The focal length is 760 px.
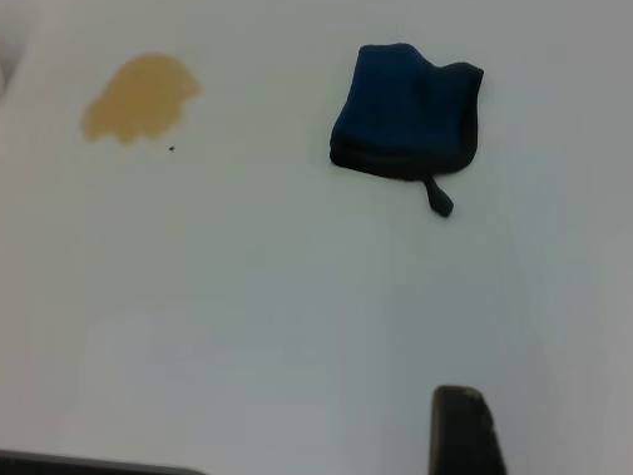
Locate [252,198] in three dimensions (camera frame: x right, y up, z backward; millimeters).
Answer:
(-47, 29, -564)

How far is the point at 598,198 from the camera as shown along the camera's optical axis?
1.835ft

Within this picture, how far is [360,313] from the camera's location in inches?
20.25

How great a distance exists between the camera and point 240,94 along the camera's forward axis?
2.023ft

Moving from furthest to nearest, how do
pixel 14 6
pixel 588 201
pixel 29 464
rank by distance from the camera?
pixel 14 6, pixel 588 201, pixel 29 464

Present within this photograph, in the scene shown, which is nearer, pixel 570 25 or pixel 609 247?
pixel 609 247

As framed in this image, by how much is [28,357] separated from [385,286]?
0.240 metres

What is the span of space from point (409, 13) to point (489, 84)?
102mm

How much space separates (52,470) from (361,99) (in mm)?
342

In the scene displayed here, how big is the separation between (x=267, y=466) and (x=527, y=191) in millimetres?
272

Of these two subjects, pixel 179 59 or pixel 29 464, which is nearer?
pixel 29 464

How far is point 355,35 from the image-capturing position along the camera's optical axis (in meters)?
0.649

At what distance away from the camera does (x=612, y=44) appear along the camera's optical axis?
2.095 ft

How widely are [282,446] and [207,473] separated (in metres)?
0.047

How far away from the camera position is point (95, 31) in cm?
65.5

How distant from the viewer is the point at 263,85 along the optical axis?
621mm

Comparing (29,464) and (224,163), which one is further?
(224,163)

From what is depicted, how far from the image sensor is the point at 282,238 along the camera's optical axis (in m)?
0.546

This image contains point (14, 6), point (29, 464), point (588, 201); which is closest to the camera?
point (29, 464)

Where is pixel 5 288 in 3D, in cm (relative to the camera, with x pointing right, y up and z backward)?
(-21.3, -3.5, -52.8)

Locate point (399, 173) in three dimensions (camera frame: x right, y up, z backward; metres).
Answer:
(0.062, 0.048, -0.570)

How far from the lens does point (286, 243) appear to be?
1.784 feet

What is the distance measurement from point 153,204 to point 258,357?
0.480 ft
